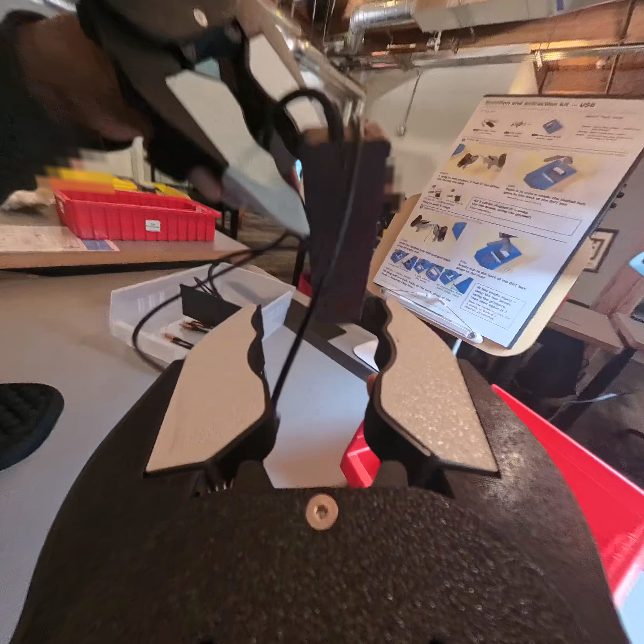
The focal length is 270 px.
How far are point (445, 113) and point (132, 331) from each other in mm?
5188

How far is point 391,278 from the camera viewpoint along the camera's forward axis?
57.6 cm

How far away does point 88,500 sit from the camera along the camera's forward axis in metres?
0.054

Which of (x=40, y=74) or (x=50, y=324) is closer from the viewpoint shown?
(x=40, y=74)

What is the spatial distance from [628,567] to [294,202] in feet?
1.342

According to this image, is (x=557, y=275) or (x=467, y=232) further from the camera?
(x=467, y=232)

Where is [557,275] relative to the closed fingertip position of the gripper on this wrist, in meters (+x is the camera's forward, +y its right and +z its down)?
(0.280, 0.371, -0.065)

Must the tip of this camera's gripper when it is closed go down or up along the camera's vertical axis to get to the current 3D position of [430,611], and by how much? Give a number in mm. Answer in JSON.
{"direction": "down", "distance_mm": 50}

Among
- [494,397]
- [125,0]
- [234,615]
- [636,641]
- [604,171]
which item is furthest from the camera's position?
[604,171]

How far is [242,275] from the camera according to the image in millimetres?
674

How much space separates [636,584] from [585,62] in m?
6.268

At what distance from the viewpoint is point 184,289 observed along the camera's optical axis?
1.825ft

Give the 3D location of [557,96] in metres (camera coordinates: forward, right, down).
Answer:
(0.483, 0.421, -0.403)

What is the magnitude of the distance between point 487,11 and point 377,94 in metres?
2.569

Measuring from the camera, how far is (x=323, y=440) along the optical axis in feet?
1.314

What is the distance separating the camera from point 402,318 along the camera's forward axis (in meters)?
0.112

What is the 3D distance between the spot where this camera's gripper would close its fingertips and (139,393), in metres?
0.390

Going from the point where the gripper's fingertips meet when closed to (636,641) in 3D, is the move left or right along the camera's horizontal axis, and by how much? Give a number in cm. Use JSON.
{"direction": "right", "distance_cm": 31.7}

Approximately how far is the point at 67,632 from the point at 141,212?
974 mm

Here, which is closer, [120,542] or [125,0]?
[120,542]

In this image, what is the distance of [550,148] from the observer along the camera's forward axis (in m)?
0.469

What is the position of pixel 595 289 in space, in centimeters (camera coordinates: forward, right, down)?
(203.4, 205.7, -24.1)

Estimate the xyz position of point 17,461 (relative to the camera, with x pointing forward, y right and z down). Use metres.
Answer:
(0.288, -0.324, 0.149)

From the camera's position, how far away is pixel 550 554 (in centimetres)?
4.7

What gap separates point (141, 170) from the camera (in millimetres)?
3527

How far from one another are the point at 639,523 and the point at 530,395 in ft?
6.096

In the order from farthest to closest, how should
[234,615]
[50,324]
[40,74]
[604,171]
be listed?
[50,324] > [604,171] > [40,74] > [234,615]
